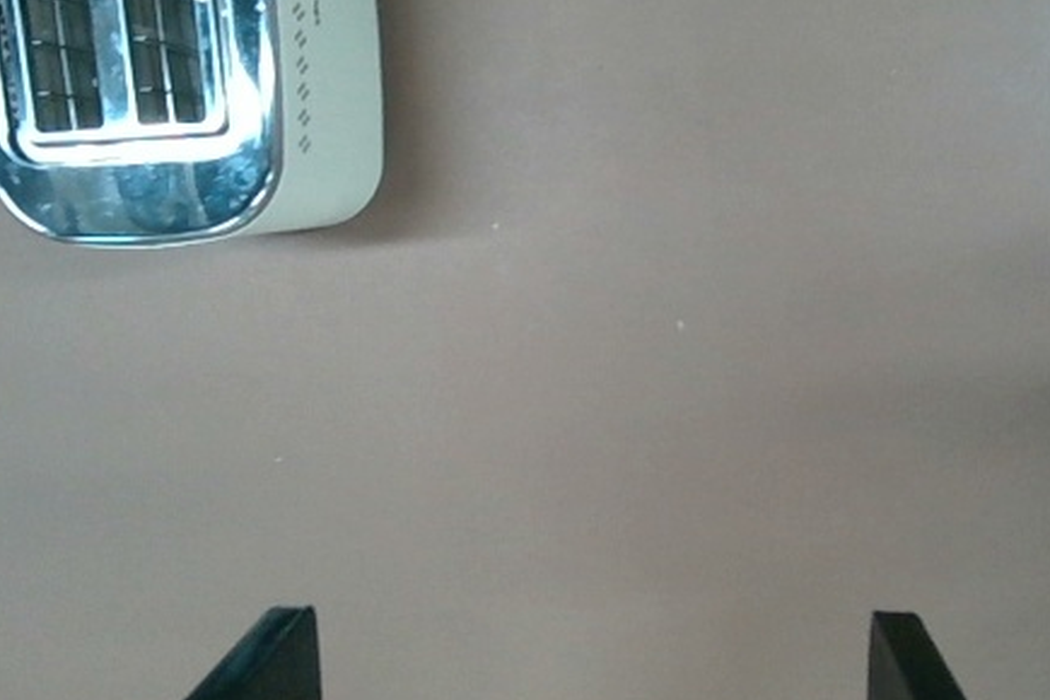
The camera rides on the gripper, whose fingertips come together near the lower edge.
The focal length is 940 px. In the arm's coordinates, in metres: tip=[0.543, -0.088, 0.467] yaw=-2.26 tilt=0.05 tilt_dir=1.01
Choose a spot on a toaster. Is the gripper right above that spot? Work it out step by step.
Toaster: pixel (136, 15)
Spot straight below the gripper: (672, 341)
Gap right in the image: about -0.257 m
Gap up in the image: about 0.187 m
Image right, in the arm's axes = (cos(yaw), sin(yaw)) = (cos(-2.26), sin(-2.26)) = (-0.636, -0.772)
Image up, in the arm's axes = (-sin(yaw), cos(yaw)) = (0.772, -0.636)
Move = gap right * image right + gap up * image up = -0.257 * (-0.636, -0.772) + 0.187 * (0.772, -0.636) = (0.308, 0.079) m
New position = tip + move = (0.543, -0.088) + (0.308, 0.079) = (0.851, -0.009) m
Distance to move = sqrt(0.308^2 + 0.079^2) = 0.318 m
Lined up (within 0.02 m)? 0.318 >= 0.02, so no
